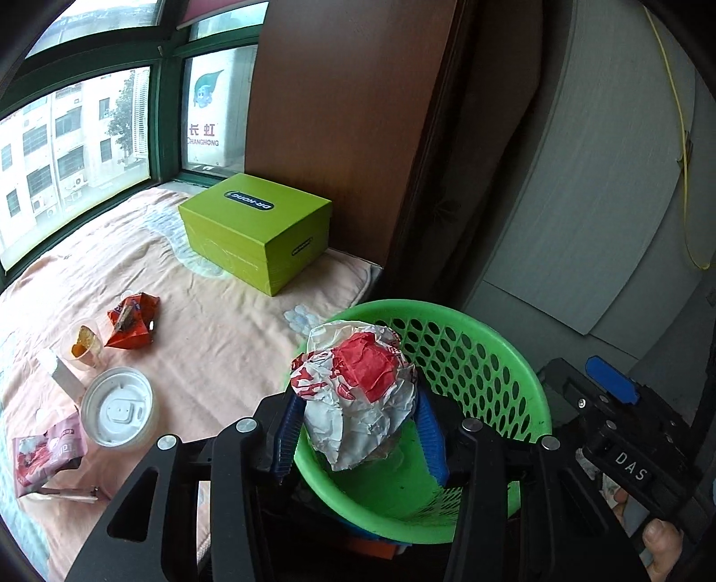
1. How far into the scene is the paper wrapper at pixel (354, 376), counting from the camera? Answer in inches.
About 3.9 in
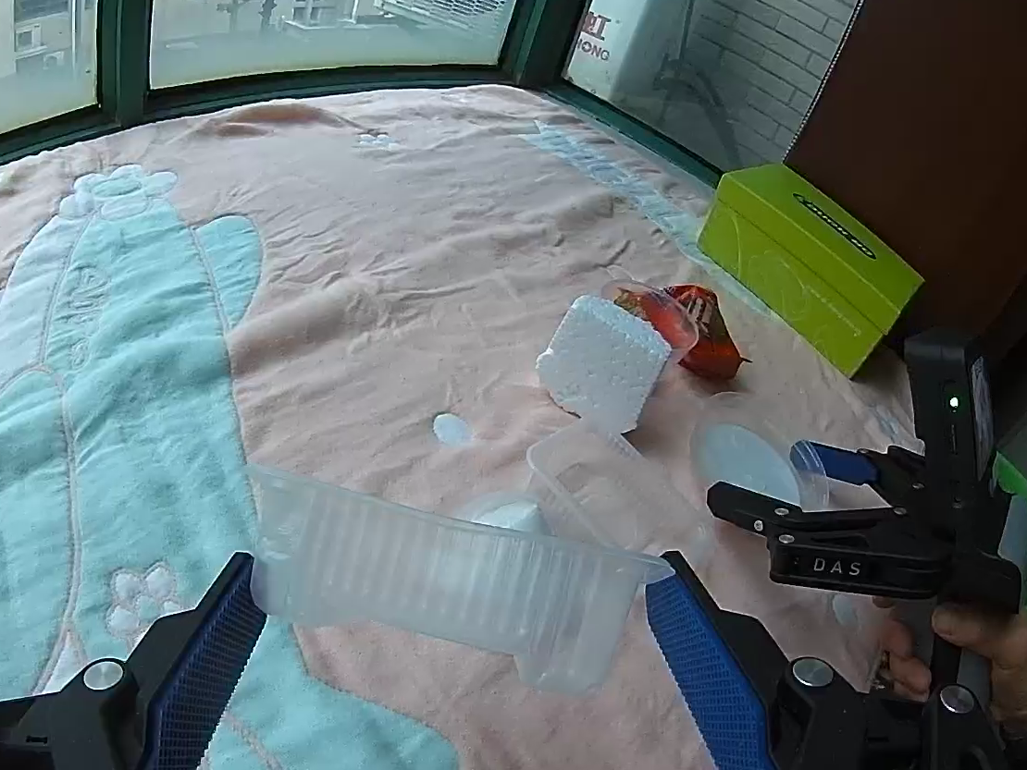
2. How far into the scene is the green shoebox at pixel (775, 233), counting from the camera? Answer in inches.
About 17.3 in
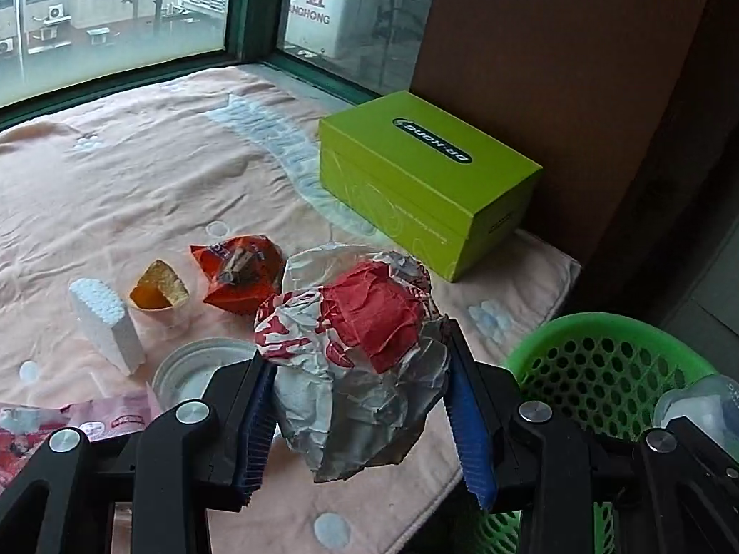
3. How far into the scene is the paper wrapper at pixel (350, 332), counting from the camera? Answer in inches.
About 3.6 in
